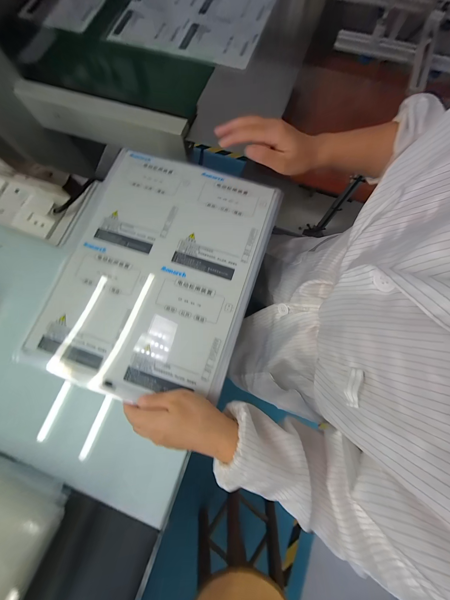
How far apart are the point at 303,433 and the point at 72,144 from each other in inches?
37.40

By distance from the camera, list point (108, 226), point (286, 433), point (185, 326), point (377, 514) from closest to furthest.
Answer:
point (377, 514) → point (286, 433) → point (185, 326) → point (108, 226)

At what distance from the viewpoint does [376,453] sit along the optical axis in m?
0.14

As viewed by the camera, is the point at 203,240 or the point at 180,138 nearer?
the point at 203,240

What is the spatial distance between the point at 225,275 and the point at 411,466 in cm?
25.7

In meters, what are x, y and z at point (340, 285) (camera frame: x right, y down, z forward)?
(0.120, -0.015, 0.213)

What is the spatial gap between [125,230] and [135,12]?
718 millimetres

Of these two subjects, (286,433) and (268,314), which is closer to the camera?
(286,433)

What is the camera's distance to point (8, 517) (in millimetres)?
259

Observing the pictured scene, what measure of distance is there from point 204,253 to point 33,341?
0.28 meters

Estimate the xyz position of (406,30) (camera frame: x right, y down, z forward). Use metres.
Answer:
(0.531, -0.790, 0.602)

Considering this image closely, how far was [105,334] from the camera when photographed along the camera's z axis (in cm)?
29.4

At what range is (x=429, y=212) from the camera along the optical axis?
0.17 metres

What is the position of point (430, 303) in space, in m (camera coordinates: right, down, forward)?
(0.123, 0.002, 0.123)

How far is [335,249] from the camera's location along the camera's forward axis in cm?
29.3

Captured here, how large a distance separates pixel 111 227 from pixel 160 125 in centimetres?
26.7

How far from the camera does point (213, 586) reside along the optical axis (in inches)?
23.01

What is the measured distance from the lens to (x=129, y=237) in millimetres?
327

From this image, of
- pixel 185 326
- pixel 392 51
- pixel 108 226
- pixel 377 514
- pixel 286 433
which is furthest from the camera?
pixel 392 51

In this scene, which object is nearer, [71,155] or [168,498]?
[168,498]

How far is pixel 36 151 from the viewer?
2.010 feet

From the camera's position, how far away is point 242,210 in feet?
1.10

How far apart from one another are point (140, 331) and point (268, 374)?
215 millimetres
